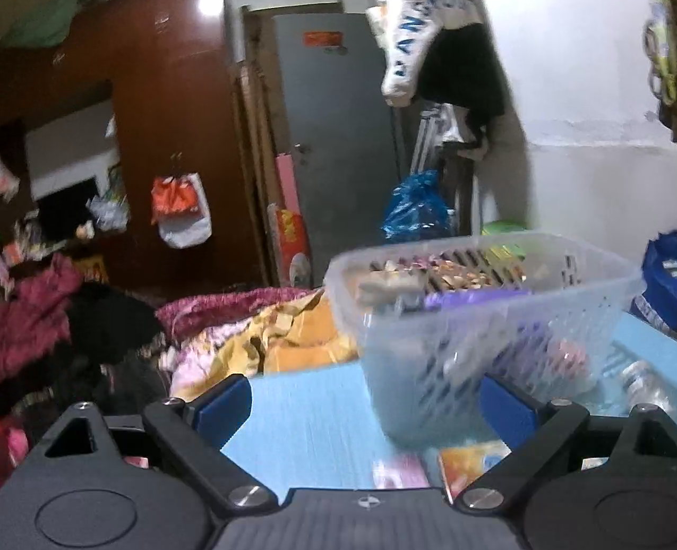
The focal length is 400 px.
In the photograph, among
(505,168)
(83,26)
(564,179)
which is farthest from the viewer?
(83,26)

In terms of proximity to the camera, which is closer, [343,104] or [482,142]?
[482,142]

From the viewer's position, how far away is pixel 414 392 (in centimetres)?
29.7

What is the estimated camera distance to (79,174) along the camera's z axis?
249.3cm

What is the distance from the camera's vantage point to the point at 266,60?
249.0 centimetres

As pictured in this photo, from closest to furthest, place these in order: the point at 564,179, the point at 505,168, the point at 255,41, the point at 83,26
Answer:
the point at 564,179
the point at 505,168
the point at 83,26
the point at 255,41

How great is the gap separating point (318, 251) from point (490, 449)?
2559mm

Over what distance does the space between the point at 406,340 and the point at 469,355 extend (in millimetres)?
57

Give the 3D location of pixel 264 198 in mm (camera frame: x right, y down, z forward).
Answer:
(-499, -516, 2608)

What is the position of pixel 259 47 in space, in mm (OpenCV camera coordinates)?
(-596, -1652, 2503)

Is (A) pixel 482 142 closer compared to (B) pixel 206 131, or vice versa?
(A) pixel 482 142

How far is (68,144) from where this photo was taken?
2408 millimetres

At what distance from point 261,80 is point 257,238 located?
1157mm

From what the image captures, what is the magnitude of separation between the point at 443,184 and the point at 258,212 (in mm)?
1259

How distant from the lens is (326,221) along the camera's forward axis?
108.25 inches

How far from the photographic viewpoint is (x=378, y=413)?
326 mm

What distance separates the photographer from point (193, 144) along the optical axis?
7.178 feet

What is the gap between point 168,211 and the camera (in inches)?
86.18

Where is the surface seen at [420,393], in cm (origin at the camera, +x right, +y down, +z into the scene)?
(6.4, 9.3, 29.8)

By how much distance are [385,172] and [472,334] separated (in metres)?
2.602

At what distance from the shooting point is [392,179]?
2.777 metres

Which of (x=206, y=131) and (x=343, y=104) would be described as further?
(x=343, y=104)

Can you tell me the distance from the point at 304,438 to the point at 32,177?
3348mm
